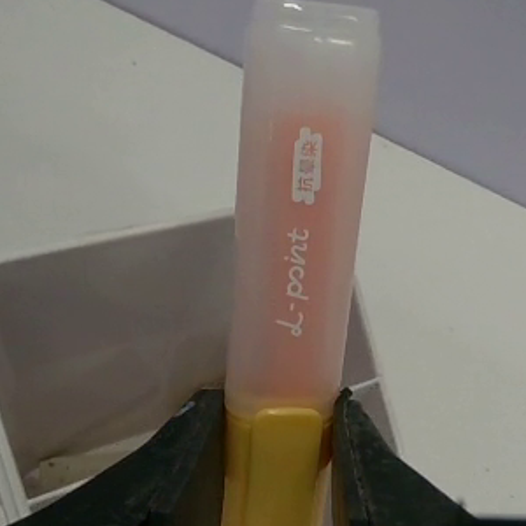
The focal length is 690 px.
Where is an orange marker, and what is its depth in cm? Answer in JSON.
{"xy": [311, 67], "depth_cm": 11.7}
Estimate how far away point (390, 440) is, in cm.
18.8
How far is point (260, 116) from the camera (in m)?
0.120
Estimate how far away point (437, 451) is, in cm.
31.0
